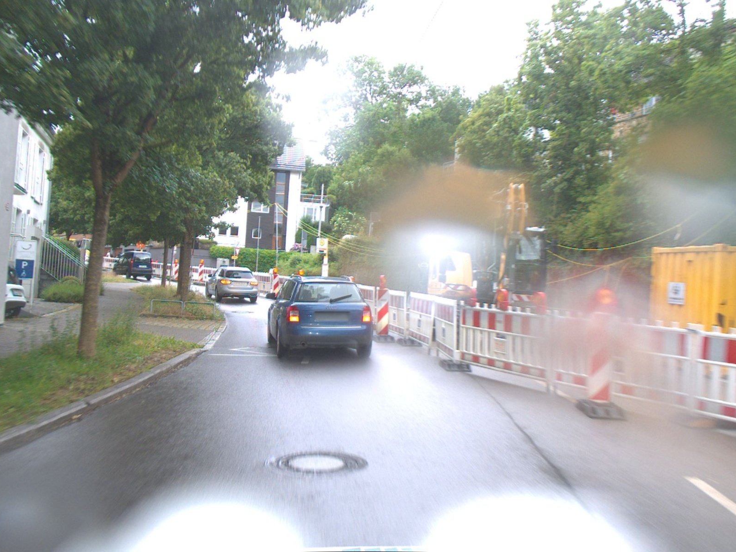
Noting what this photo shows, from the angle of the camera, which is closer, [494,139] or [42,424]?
[42,424]

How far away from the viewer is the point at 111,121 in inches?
438

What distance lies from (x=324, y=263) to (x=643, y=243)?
103 ft

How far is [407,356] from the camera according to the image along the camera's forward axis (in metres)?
13.9

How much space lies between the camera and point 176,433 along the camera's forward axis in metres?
7.14

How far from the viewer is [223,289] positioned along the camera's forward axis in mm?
31566

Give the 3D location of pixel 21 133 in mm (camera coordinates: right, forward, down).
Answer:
(-7156, 15275, -2815)

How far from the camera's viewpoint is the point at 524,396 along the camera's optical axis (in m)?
11.1

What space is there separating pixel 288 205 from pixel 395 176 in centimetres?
1306

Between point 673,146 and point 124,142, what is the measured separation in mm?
14683

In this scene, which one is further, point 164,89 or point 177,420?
point 164,89

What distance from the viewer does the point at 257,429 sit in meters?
7.33

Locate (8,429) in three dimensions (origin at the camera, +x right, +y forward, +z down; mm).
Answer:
(-3237, 6657, 1316)

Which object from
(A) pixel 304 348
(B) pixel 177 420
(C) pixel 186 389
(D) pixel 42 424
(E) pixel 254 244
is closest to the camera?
(D) pixel 42 424

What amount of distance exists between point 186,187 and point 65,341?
3184 mm

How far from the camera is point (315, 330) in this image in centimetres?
1232

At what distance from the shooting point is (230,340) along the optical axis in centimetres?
1666

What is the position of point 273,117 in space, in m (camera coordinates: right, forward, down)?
(-2.76, 21.52, -4.37)

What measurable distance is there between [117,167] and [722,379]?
1061cm

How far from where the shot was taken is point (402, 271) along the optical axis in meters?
42.2

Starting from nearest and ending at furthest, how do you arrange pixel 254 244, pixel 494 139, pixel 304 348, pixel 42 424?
pixel 42 424 < pixel 304 348 < pixel 494 139 < pixel 254 244

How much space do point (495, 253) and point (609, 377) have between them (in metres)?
11.0

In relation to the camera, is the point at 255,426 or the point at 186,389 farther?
the point at 186,389
